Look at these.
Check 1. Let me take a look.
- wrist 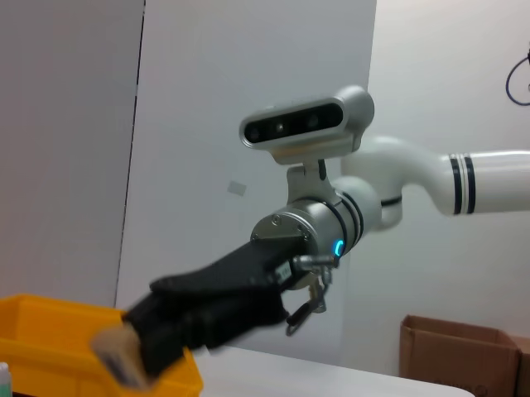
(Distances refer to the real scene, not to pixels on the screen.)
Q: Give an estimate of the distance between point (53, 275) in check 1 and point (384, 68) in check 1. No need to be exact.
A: 1.93 metres
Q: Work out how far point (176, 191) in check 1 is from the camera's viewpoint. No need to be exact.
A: 0.88 metres
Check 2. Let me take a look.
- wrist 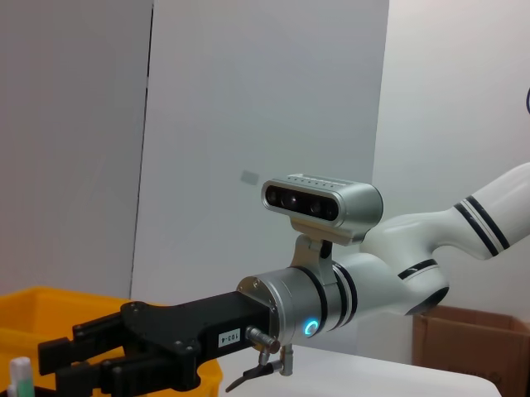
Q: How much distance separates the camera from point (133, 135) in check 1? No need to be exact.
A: 0.90 metres
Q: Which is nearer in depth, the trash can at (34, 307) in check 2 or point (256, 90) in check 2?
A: the trash can at (34, 307) in check 2
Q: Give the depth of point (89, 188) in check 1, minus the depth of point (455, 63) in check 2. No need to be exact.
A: -1.45 metres
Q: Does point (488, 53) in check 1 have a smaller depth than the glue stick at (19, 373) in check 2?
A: no
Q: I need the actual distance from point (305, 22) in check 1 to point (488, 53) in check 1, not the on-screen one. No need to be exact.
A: 1.69 metres
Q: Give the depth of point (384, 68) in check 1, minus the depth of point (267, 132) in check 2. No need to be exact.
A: 1.45 metres
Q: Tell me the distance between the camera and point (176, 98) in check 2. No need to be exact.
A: 0.88 metres
